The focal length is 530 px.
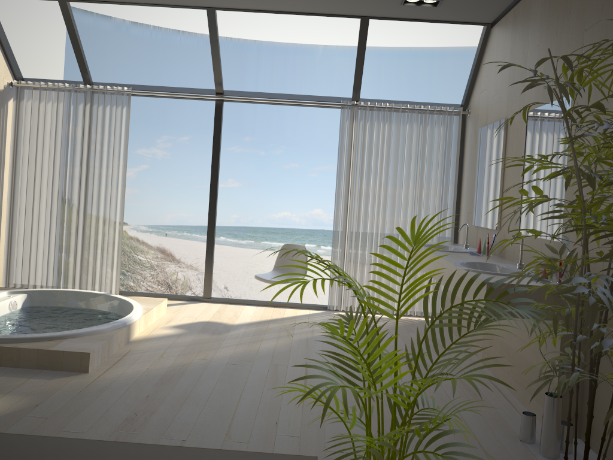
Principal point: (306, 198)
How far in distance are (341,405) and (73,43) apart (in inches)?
163

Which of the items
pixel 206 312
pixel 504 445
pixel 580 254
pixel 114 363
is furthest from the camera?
pixel 206 312

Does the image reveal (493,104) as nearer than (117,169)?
Yes

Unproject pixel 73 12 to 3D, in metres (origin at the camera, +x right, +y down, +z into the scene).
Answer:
(-5.98, -4.77, 13.60)

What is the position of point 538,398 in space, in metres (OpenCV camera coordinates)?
(1.29, 1.11, 2.94)

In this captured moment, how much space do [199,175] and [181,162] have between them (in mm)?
641

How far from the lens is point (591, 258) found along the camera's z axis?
159cm

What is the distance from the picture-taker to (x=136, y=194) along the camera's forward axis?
14.7 meters

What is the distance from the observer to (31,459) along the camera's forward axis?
7.85 feet

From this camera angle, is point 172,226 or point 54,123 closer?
point 54,123

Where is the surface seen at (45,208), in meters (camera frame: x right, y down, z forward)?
(-2.63, 0.10, 5.34)

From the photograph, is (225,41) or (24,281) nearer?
(24,281)

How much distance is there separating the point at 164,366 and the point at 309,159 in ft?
40.9

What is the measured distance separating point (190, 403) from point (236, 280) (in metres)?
12.9

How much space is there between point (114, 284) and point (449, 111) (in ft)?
12.2

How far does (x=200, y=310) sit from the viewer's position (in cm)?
499

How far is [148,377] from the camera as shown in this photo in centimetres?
320

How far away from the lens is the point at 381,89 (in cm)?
1537

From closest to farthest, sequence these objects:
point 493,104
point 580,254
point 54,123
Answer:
1. point 580,254
2. point 493,104
3. point 54,123

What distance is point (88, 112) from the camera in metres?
5.31

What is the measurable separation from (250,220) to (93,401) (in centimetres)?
1282

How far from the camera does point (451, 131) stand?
5187 mm

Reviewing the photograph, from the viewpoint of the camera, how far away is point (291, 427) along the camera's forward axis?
2641 millimetres
